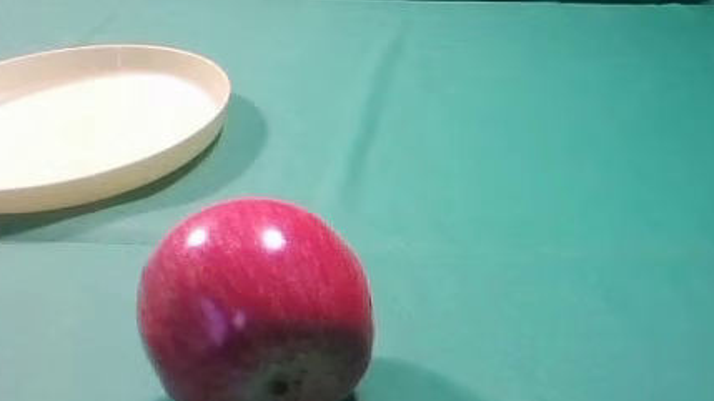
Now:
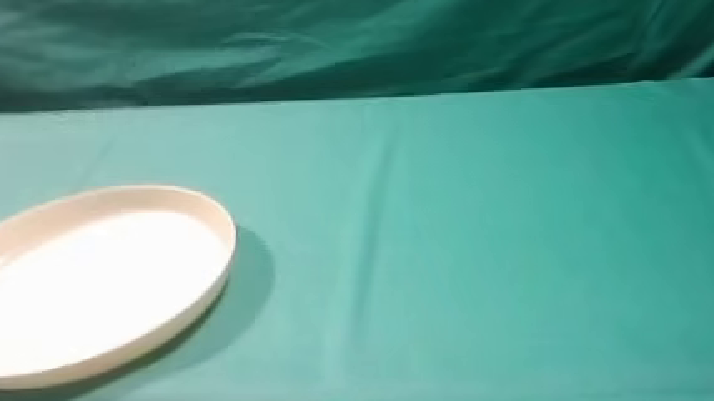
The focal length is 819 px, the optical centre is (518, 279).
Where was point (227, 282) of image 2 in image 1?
[217, 137]
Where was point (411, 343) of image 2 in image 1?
[408, 202]
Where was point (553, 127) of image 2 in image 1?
[572, 33]
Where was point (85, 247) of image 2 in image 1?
[74, 97]
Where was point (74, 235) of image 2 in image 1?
[63, 87]
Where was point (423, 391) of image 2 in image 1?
[417, 244]
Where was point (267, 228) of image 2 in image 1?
[263, 99]
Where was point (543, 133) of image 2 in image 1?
[561, 38]
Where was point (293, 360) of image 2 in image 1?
hidden
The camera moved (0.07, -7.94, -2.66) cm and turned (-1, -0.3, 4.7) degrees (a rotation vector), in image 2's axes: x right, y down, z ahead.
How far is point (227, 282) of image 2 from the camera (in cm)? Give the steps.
Same point in image 1: (217, 137)
Lens distortion: small
Corrected for the turn = (217, 137) rotated by (1, 0.3, -4.7) degrees = (210, 148)
Disparity in y = 148 - 282 = -134 px
Pixels from centre = 148 - 279 = -131 px
Depth = (focal length * move down - pixels from centre * move ahead) / disparity = (819 * (-7.94) - (-131) * (-2.66)) / (-134) = (-6502.86 - 348.46) / (-134) = -6851.32 / (-134) = 51.1 cm
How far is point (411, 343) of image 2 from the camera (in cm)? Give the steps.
Same point in image 1: (408, 202)
Lens distortion: small
Corrected for the turn = (408, 202) rotated by (1, 0.3, -4.7) degrees = (406, 197)
Disparity in y = 197 - 343 = -146 px
Pixels from centre = 197 - 279 = -82 px
Depth = (focal length * move down - pixels from centre * move ahead) / disparity = (819 * (-7.94) - (-82) * (-2.66)) / (-146) = (-6502.86 - 218.12) / (-146) = -6720.98 / (-146) = 46.0 cm
